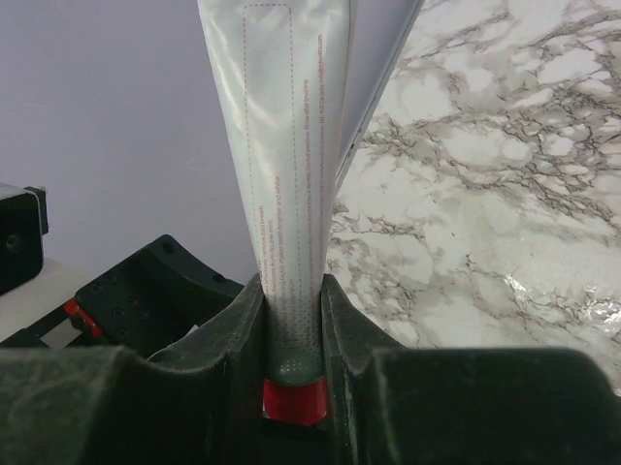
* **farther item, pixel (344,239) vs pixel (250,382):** Pixel (344,239).
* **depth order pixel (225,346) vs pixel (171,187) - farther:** Pixel (171,187).
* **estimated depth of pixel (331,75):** 10 cm.
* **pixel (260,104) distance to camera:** 10 cm.
